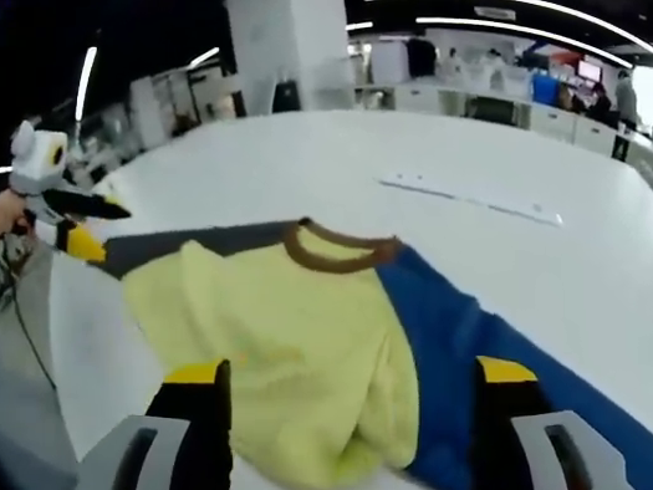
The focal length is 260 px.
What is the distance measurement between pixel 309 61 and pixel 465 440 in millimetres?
3051

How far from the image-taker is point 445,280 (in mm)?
228

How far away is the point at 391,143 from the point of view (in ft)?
1.89

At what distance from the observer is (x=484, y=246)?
0.848 feet

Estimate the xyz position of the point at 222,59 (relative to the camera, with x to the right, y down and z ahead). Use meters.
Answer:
(-1.467, -2.483, 2.706)

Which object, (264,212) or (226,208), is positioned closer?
(264,212)

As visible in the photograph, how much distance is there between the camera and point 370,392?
6.29 inches

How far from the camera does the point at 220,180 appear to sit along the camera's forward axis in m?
0.55

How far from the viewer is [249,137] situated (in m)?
0.87

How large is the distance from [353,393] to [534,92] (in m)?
2.42

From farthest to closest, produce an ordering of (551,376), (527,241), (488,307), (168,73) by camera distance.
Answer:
(168,73), (527,241), (488,307), (551,376)

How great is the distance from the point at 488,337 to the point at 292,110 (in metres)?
2.79

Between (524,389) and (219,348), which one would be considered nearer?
(524,389)

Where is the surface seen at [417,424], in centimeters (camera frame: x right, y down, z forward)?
(5.6, 11.6, 13.4)

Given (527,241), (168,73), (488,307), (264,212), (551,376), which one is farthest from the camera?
(168,73)

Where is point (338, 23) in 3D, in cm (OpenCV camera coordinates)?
(7.8, -273.1, 239.6)

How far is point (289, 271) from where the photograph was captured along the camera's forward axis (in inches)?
10.82

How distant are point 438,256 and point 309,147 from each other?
1.581ft

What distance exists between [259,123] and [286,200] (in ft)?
2.82

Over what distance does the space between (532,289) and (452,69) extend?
573.9cm

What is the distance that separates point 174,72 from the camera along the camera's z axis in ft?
14.66

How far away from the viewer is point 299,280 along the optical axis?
0.26 m

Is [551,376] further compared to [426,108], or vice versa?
[426,108]
